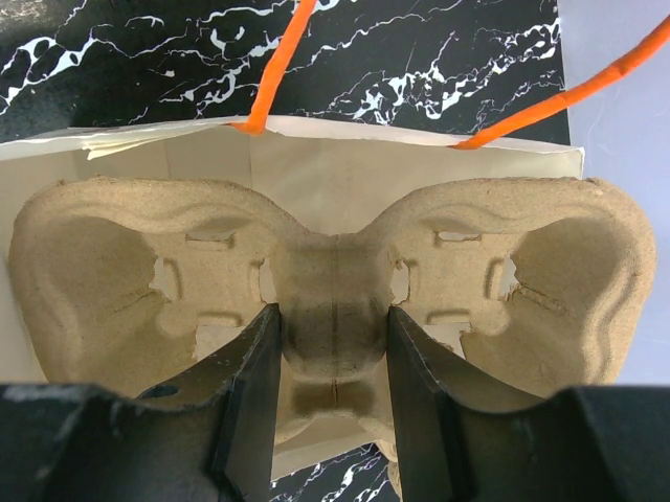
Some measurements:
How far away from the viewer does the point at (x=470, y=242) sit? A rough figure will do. Relative to the camera, the point at (x=470, y=242) sits at a depth of 17 cm.
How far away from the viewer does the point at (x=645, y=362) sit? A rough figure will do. Relative to the camera, the point at (x=645, y=362) sits at a depth of 63 cm.
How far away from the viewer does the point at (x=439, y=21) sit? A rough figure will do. Relative to the camera, the point at (x=439, y=21) sits at a depth of 42 cm.
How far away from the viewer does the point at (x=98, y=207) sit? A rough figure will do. Relative to the camera, the point at (x=98, y=207) sits at a depth of 12 cm.
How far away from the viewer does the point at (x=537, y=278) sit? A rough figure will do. Relative to the camera, the point at (x=537, y=278) sits at a depth of 16 cm.
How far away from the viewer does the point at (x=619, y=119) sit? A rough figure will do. Relative to the camera, the point at (x=619, y=119) sits at a depth of 49 cm.
